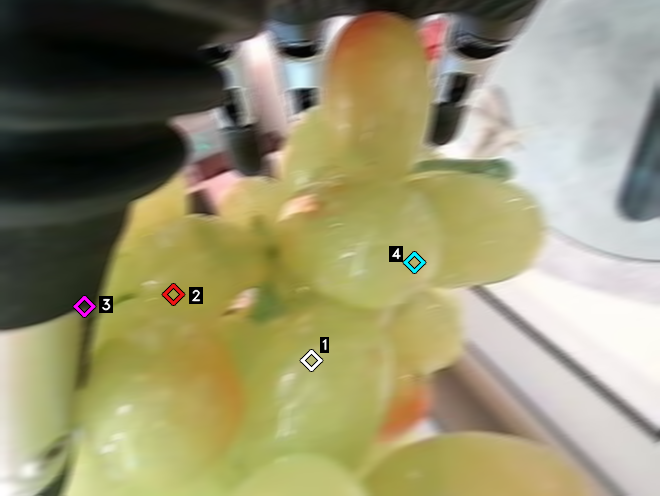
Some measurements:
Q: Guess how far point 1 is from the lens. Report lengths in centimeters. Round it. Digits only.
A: 8
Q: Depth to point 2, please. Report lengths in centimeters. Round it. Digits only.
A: 8
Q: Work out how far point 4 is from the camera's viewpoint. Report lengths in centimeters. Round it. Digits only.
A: 8
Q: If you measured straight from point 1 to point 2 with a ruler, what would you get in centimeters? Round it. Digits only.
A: 3
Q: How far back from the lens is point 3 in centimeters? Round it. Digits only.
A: 6
